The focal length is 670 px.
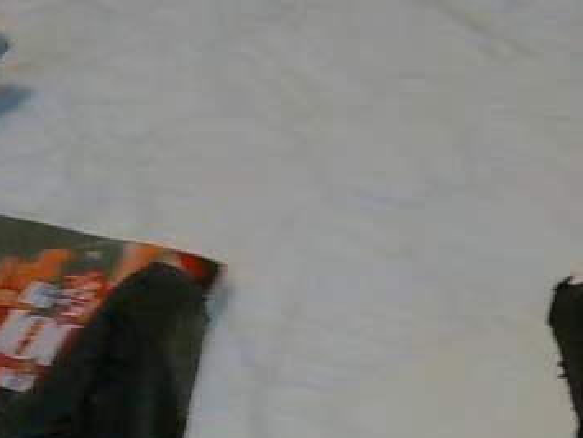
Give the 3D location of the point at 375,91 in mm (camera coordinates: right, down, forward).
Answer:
(58, -89, 468)

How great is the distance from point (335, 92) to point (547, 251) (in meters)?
0.194

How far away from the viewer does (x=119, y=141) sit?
1.447 feet

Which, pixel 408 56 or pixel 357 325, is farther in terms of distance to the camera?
pixel 408 56

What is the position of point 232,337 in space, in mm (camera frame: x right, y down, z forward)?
(-28, 57, 319)

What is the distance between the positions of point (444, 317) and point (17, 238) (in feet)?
0.732

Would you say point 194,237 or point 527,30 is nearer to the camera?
point 194,237

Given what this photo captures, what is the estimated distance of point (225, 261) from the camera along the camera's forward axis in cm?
35.6

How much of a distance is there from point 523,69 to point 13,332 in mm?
373

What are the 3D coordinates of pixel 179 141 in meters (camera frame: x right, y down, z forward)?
(-0.072, -0.049, 0.437)

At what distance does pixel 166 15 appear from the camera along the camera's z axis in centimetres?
57.4

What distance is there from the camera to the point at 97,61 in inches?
20.50

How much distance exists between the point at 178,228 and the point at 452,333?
0.161m

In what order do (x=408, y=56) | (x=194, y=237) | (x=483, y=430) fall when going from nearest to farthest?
(x=483, y=430), (x=194, y=237), (x=408, y=56)

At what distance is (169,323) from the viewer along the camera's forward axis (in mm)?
87

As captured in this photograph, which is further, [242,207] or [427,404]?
[242,207]

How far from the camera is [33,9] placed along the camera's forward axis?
23.41 inches

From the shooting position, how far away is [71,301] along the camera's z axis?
32.4 cm

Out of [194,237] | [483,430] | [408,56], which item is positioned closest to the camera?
[483,430]

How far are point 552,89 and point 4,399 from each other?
384 mm

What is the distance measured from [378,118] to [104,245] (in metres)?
0.198

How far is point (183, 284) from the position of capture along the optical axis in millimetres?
99

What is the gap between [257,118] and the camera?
1.486 feet
